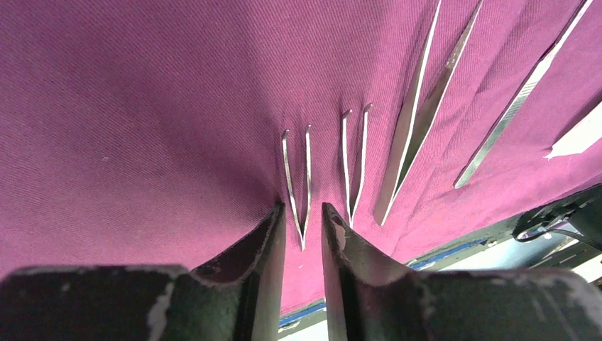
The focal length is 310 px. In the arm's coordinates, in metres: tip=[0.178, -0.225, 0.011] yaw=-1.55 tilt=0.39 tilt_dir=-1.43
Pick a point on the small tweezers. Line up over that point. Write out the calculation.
Small tweezers: pixel (308, 177)
Spot straight below the gripper: (301, 209)
Error right in the image ≈ 0.002 m
Error up in the image ≈ 0.023 m
Image right, in the arm's axes = (cos(yaw), sin(yaw)) = (cos(-1.55), sin(-1.55)) = (0.021, -1.000)
Image up, in the arm's axes = (-sin(yaw), cos(yaw)) = (1.000, 0.021)
Move = error right * image right + error up * image up = 0.002 * (0.021, -1.000) + 0.023 * (1.000, 0.021) = (0.023, -0.002) m
Target = tip + move = (0.178, -0.225) + (0.023, -0.002) = (0.201, -0.227) m
Length of the move = sqrt(0.023^2 + (-0.002)^2) = 0.023 m
Already lined up (within 0.02 m)? 0.023 >= 0.02, so no
